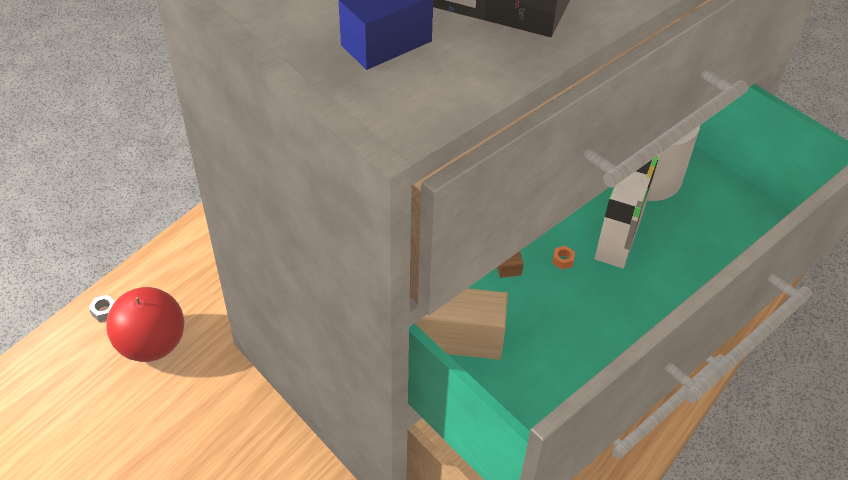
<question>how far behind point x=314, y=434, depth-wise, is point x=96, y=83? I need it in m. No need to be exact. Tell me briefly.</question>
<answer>About 1.28 meters.</answer>
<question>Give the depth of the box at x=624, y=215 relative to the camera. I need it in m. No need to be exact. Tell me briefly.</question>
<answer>Approximately 0.88 meters.</answer>
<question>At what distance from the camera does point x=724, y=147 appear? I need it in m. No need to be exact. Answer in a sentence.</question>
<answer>It's about 1.02 meters away.</answer>
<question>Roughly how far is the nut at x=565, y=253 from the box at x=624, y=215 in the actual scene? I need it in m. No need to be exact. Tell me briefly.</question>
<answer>About 0.08 meters.</answer>
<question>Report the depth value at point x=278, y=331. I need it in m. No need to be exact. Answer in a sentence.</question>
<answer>It's roughly 0.92 meters from the lens.</answer>
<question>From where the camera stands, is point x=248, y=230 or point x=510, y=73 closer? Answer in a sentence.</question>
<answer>Point x=510, y=73 is the nearer one.</answer>
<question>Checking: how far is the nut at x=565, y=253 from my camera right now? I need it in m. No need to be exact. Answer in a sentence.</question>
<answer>Its depth is about 0.94 meters.</answer>
